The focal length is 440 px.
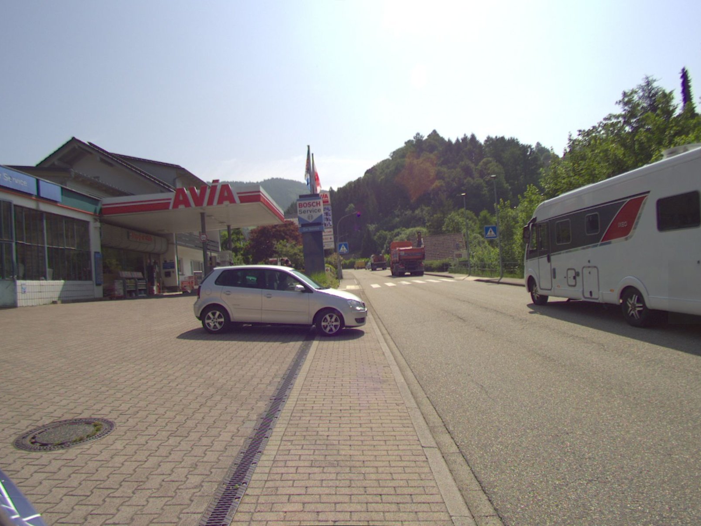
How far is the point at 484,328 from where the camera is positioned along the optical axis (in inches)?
365

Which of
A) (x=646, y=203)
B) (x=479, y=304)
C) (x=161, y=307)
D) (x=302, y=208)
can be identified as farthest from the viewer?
(x=302, y=208)

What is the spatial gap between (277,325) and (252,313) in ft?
1.99

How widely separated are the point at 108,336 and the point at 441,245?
5343 centimetres

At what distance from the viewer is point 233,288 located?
9.29 meters

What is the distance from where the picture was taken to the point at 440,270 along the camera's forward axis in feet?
149

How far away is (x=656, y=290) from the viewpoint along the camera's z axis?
292 inches

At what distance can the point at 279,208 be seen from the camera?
2730 centimetres

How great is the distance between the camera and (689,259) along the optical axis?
6.59 m

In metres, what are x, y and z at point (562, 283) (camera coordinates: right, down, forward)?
(5.01, 0.47, 10.46)

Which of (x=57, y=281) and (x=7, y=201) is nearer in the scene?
(x=7, y=201)

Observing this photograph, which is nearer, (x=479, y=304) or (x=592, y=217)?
(x=592, y=217)

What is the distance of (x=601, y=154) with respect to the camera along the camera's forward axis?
17889 mm

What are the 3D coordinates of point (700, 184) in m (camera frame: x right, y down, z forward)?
(4.98, -1.08, 6.32)

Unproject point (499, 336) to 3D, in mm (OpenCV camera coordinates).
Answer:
(2714, 1311, 8027)

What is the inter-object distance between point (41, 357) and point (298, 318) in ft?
14.7

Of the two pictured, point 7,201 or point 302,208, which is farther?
point 302,208

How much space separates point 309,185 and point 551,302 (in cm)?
1423

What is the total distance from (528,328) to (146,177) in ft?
87.1

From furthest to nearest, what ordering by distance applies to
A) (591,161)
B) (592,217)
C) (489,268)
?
1. (489,268)
2. (591,161)
3. (592,217)

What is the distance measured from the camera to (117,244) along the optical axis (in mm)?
22714

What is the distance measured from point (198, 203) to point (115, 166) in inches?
421

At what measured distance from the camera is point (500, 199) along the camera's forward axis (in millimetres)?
30993
